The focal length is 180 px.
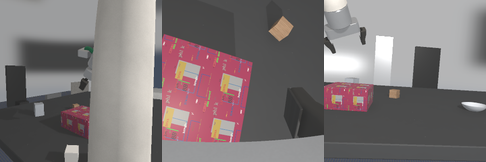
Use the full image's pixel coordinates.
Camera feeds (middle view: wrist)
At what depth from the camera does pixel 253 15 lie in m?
0.361

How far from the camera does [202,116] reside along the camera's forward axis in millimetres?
213

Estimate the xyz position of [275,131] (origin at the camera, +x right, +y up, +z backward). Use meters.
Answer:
(0.062, -0.095, -0.324)

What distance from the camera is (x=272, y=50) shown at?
361mm

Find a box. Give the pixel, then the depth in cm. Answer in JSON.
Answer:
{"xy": [197, 93], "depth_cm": 21.6}

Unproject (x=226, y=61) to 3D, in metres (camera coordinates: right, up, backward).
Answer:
(-0.023, 0.027, -0.242)

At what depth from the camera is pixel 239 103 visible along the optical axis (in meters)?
0.237

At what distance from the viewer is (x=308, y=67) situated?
0.395m

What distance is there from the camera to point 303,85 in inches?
14.85

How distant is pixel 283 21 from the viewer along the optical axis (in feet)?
1.148

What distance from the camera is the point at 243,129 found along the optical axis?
0.981 ft

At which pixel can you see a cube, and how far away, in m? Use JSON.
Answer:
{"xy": [281, 28], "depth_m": 0.342}
